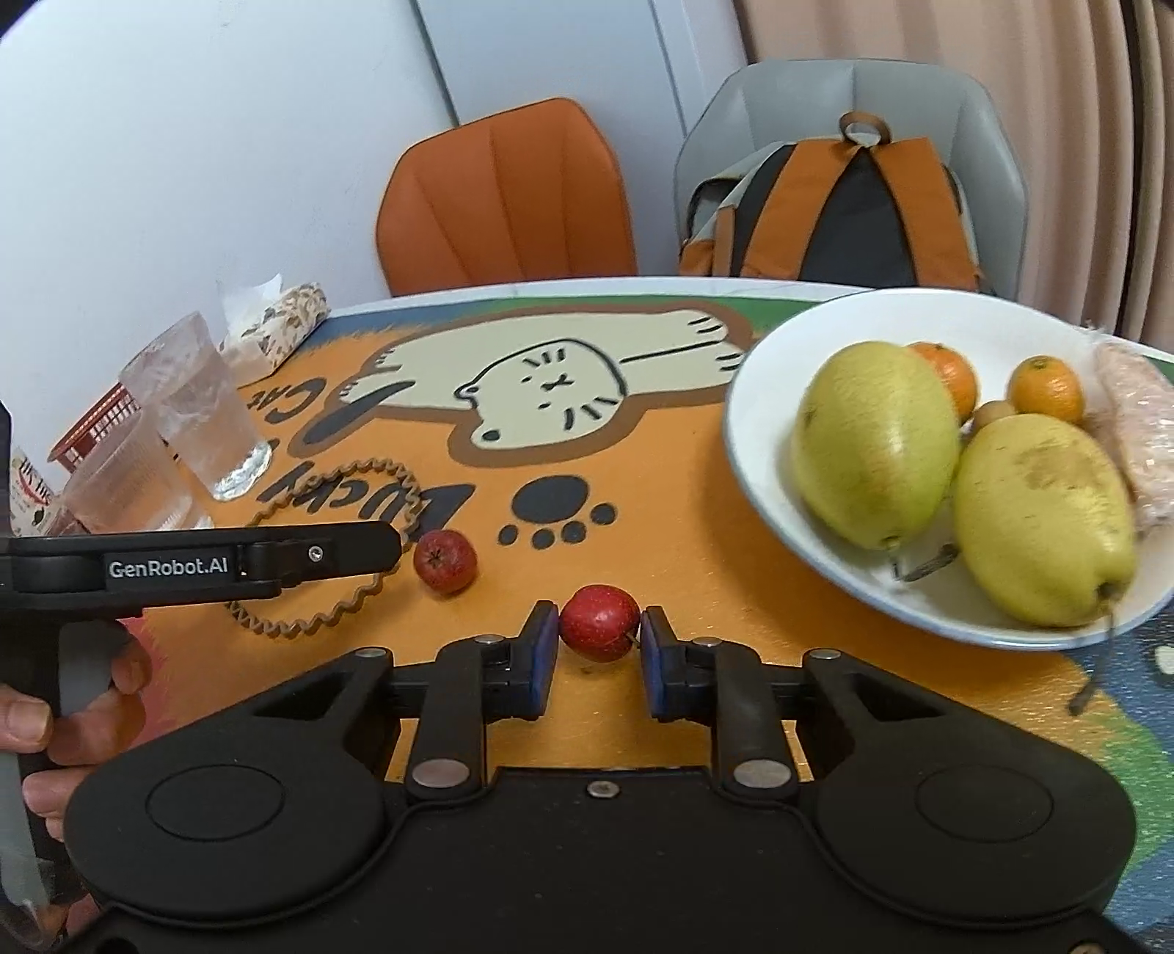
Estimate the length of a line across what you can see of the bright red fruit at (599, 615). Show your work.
Real size ≈ 2.0 cm
Edge pixels: (590, 659), (606, 584)
Size in the image = √((606 - 590)² + (659 - 584)²) = 77 px
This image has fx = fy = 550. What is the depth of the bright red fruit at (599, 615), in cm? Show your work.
Depth = focal length × real size / size in the image = 550 × 2.0 / 77 = 14.3 cm
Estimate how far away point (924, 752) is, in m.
0.055
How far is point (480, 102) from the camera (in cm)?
89.9
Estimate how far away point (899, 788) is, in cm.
4.9
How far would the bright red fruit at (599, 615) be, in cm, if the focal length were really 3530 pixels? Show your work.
Depth = focal length × real size / size in the image = 3530 × 2.0 / 77 = 91.7 cm
